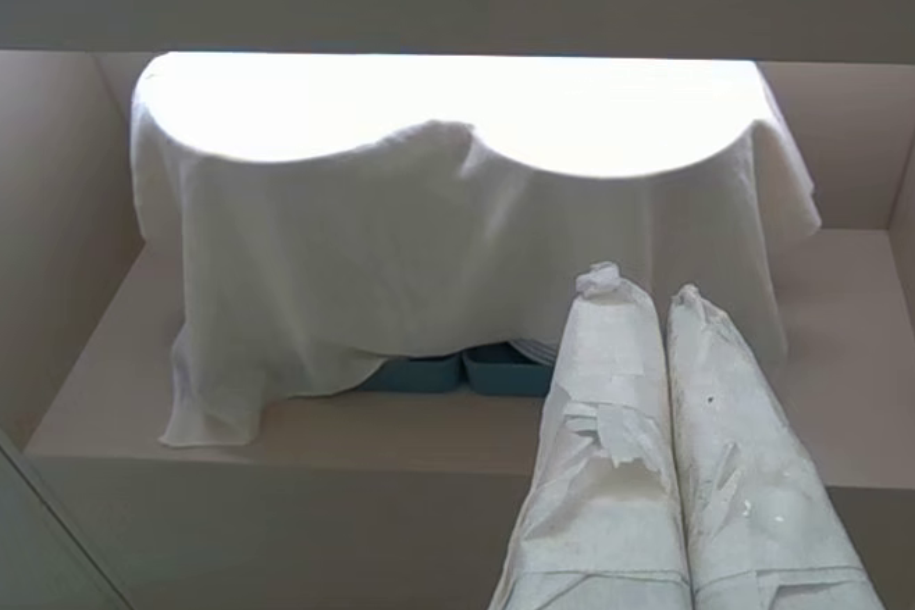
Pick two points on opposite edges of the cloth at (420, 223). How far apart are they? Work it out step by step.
True size ~ 51.9 cm
Endpoints: (175, 252), (809, 179)
Size in pixels = sqrt((809 - 175)**2 + (252 - 179)**2) = 638 px
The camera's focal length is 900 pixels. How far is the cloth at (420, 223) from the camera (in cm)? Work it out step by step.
Depth = focal length * true size / size in pixels = 900 * 51.9 / 638 = 73.2 cm
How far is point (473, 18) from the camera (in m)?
0.46
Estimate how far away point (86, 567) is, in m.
0.94
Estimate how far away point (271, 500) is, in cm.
83.0
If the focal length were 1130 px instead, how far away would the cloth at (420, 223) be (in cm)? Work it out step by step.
Depth = focal length * true size / size in pixels = 1130 * 51.9 / 638 = 91.9 cm
